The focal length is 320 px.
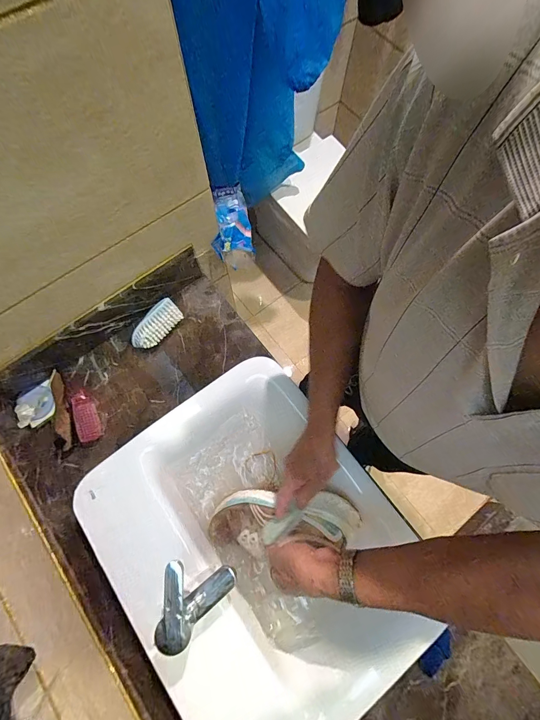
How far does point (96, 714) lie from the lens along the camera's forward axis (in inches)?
17.80

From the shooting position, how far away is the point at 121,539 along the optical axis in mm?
584

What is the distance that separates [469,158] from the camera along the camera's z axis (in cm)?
19.5

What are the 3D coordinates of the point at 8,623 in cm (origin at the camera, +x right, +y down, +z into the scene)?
(-34.1, 34.3, 42.4)

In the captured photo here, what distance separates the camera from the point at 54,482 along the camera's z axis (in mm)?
642

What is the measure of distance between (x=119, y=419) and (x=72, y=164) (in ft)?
1.579

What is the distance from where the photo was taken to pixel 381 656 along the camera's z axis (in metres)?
0.535

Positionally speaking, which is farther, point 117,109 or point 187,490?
point 187,490

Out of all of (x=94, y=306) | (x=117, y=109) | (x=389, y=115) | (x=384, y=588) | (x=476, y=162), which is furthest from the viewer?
(x=94, y=306)

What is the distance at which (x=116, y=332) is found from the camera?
0.755 metres

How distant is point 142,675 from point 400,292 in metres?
0.699

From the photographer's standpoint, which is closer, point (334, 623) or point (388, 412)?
point (388, 412)

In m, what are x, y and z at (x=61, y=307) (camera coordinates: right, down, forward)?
(-0.398, -0.100, 0.618)

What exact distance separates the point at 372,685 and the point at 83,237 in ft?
2.814

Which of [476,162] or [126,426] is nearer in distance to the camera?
[476,162]

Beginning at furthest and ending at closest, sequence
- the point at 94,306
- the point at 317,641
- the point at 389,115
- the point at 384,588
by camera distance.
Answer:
the point at 94,306, the point at 317,641, the point at 384,588, the point at 389,115

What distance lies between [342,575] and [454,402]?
0.902 ft

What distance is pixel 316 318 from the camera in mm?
476

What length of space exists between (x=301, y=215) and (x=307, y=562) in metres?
1.158

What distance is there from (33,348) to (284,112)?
35.37 inches

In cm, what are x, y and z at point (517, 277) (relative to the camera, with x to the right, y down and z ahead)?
(13.8, -4.6, 18.0)

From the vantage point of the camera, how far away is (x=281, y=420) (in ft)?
2.200

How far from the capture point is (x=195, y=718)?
0.489 metres
